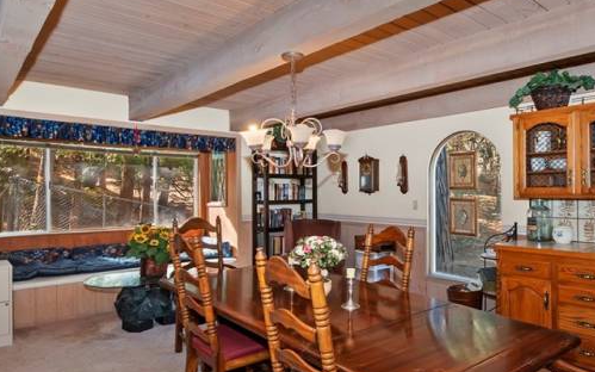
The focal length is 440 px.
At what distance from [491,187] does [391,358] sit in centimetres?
295

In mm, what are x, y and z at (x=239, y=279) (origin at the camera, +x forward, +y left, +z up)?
(3023, 380, -636)

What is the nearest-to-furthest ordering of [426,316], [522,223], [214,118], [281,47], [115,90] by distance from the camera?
[426,316]
[281,47]
[522,223]
[115,90]
[214,118]

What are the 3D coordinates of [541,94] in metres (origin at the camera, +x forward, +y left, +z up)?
(3.08, -1.84, 0.69)

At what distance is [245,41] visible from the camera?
286 cm

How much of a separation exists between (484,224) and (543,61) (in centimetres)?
198

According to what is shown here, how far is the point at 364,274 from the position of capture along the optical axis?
2.78 m

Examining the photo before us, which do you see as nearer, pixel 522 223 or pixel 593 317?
pixel 593 317

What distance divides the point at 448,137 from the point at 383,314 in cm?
267

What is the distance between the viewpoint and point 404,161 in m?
4.62

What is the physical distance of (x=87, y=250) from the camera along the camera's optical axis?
5.34 metres

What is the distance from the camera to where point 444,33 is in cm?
281

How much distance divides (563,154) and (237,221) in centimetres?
389

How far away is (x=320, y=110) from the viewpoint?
4199 mm

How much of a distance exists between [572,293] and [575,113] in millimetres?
1270

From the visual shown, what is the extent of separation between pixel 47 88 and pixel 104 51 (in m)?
1.55

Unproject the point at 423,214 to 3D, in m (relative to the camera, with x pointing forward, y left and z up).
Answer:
(4.47, -1.34, -0.30)

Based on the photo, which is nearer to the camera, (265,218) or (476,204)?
(476,204)

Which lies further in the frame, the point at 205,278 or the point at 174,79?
the point at 174,79

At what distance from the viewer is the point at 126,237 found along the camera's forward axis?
18.4 ft

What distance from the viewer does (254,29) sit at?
9.07 feet

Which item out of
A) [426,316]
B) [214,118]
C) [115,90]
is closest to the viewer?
[426,316]

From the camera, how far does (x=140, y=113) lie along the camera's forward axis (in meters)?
4.61
